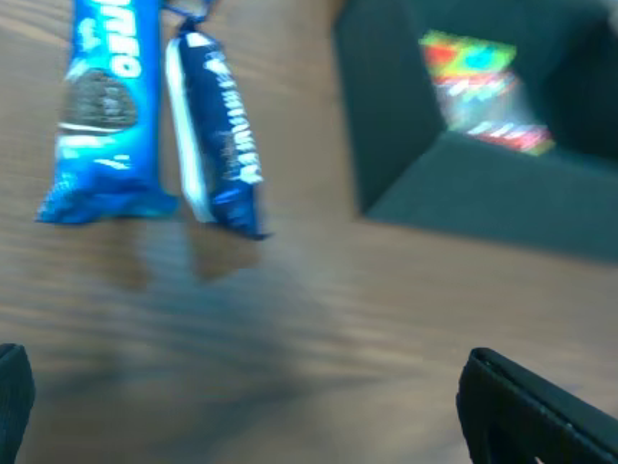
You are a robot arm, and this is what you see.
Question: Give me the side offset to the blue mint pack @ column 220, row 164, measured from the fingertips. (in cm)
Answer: Probably 1.0cm left.

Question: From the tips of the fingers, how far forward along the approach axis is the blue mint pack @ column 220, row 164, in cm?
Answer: Approx. 14.4cm.

